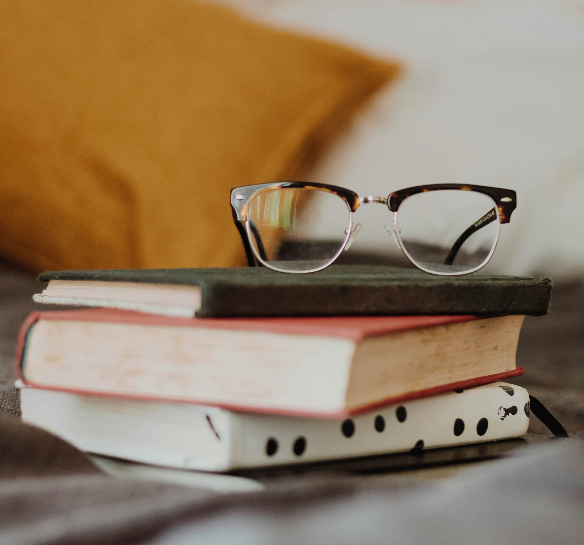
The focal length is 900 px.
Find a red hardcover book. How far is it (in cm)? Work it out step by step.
Pixel: (265, 358)
Endpoints: (16, 358), (514, 358)
Apparent size = 514 - 16 = 498 px
Physical size ~ 20.6 cm
Depth = focal length * physical size / apparent size = 900 * 20.6 / 498 = 37.2 cm
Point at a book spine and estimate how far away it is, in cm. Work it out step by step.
Pixel: (387, 428)
Endpoints: (237, 447), (527, 410)
Apparent size = sqrt((527 - 237)**2 + (447 - 410)**2) = 292 px
Physical size ~ 12.7 cm
Depth = focal length * physical size / apparent size = 900 * 12.7 / 292 = 39.1 cm
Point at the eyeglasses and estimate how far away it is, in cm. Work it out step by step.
Pixel: (331, 228)
Endpoints: (236, 223), (507, 221)
Apparent size = sqrt((507 - 236)**2 + (223 - 221)**2) = 271 px
Physical size ~ 15.7 cm
Depth = focal length * physical size / apparent size = 900 * 15.7 / 271 = 52.1 cm
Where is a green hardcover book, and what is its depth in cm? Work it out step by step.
Pixel: (297, 293)
Endpoints: (34, 296), (549, 293)
Apparent size = sqrt((549 - 34)**2 + (296 - 293)**2) = 515 px
Physical size ~ 22.4 cm
Depth = focal length * physical size / apparent size = 900 * 22.4 / 515 = 39.1 cm
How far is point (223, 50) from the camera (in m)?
0.698
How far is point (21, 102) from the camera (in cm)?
63.0
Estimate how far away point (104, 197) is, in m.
0.644
